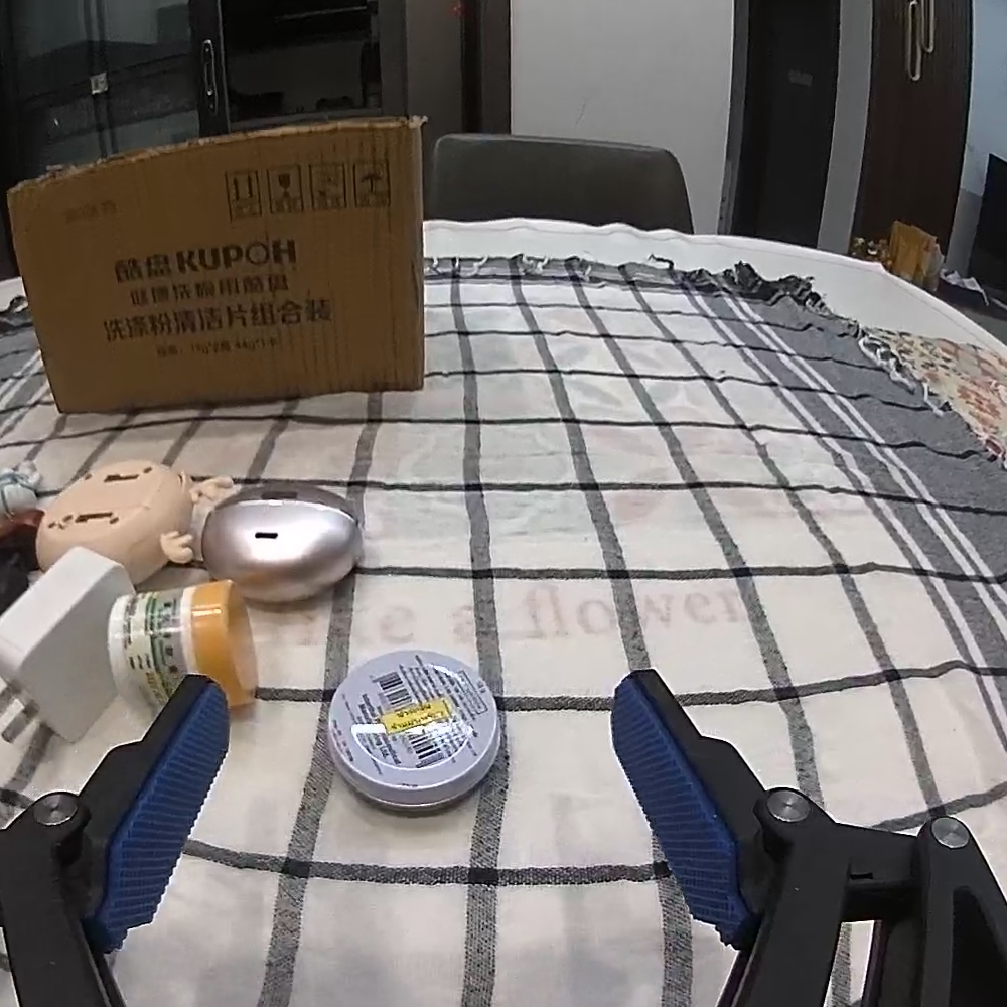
the round tin near column 417, row 726 grasp width ... 1.9 inches
nearer of the cardboard box near column 244, row 267 and the round tin near column 417, row 726 ... The round tin
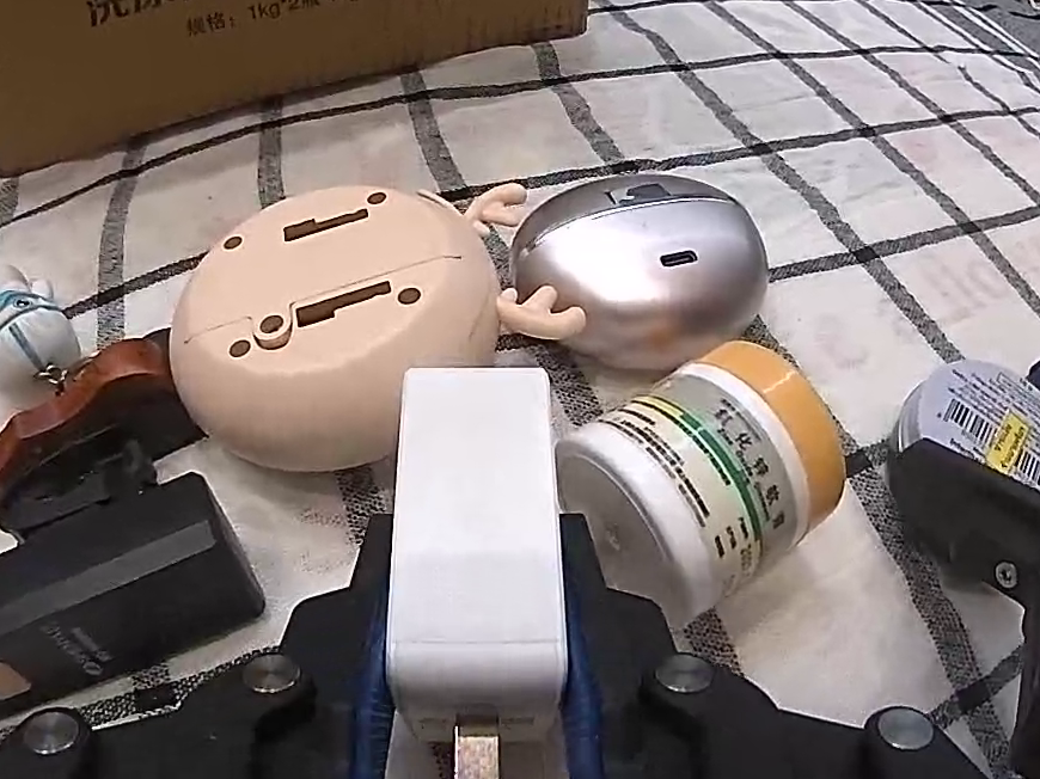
the white charger block near column 472, row 642 grasp width ... 0.9 inches
nearer of the white charger block near column 472, row 642 and the small figurine near column 20, row 339 ... The white charger block
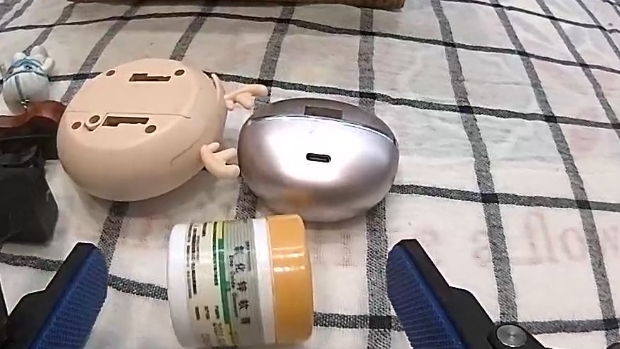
the small jar near column 240, row 278 grasp width ... 1.5 inches
nearer of the small jar near column 240, row 278 and the checked cloth ... The small jar
